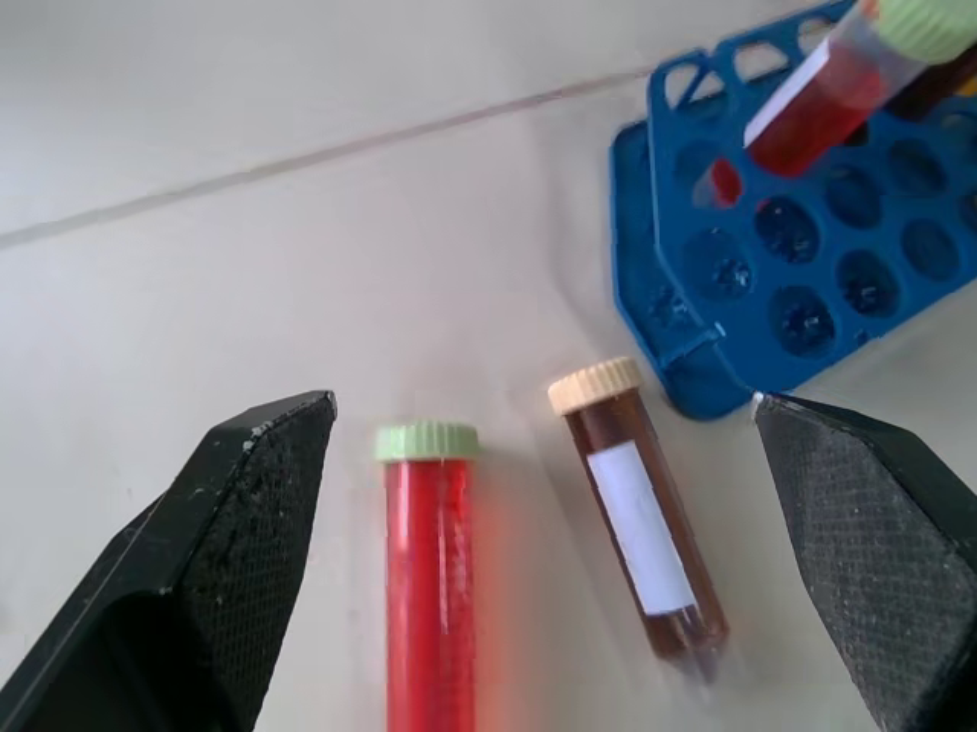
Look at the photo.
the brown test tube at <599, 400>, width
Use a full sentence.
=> The real-world width of the brown test tube at <599, 400> is close to 2.6 cm.
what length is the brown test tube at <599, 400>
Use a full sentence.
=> The overall length of the brown test tube at <599, 400> works out to 10.0 cm.
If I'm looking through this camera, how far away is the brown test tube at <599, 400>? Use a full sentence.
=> Seen from the camera, the brown test tube at <599, 400> lies at a depth of 21.0 cm.
